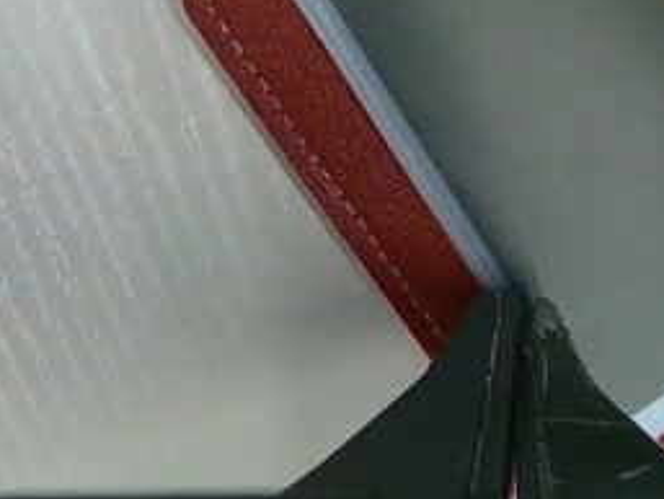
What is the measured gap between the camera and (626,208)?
145 mm

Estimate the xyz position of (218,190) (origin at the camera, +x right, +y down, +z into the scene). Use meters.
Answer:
(-0.015, -0.008, 0.140)

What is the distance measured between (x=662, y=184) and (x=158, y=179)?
0.072 m

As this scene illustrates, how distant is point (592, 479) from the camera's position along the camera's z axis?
0.081 m

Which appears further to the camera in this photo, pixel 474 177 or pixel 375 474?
pixel 474 177

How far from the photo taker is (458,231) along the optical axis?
0.145m

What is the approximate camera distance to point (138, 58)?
0.441ft

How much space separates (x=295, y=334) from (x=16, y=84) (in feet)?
0.162

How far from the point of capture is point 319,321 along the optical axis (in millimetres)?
147

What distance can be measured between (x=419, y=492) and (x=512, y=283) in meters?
0.072

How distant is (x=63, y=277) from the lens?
13.9cm

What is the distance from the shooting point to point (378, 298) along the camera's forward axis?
0.148m

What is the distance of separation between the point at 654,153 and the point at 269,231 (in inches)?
2.24

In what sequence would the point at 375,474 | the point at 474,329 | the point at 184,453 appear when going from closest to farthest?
the point at 375,474
the point at 474,329
the point at 184,453

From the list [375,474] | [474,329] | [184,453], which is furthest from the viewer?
[184,453]

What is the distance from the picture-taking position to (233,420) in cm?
14.8

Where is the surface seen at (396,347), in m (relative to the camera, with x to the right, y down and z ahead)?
(0.010, 0.014, 0.151)

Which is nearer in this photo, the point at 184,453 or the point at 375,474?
the point at 375,474

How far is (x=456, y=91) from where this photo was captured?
0.457 feet

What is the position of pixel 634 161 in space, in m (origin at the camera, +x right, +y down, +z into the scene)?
(0.044, -0.013, 0.144)

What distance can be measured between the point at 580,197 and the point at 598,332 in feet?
0.071

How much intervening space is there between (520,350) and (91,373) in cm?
5.9
